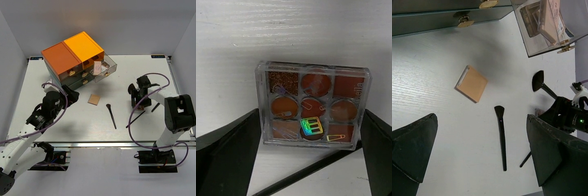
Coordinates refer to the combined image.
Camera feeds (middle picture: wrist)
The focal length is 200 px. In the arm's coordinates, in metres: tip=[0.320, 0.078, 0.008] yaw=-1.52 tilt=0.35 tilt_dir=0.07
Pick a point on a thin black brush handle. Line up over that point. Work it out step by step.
Thin black brush handle: pixel (310, 171)
Spot straight below the gripper: (311, 113)
Error right in the picture ≈ -0.002 m
Error up in the picture ≈ -0.067 m
Picture right, in the arm's axes = (cos(yaw), sin(yaw)) = (cos(-1.52), sin(-1.52)) = (0.051, -0.999)
Picture up, in the arm's axes = (-sin(yaw), cos(yaw)) = (0.999, 0.051)
Move = error right * picture right + error up * picture up = -0.002 * (0.051, -0.999) + (-0.067) * (0.999, 0.051) = (-0.067, -0.001) m
Target = tip + move = (0.320, 0.078) + (-0.067, -0.001) = (0.253, 0.077) m
Length of the move = sqrt((-0.067)^2 + (-0.001)^2) = 0.067 m
Lined up before moving (within 0.02 m)? 0.067 >= 0.02, so no
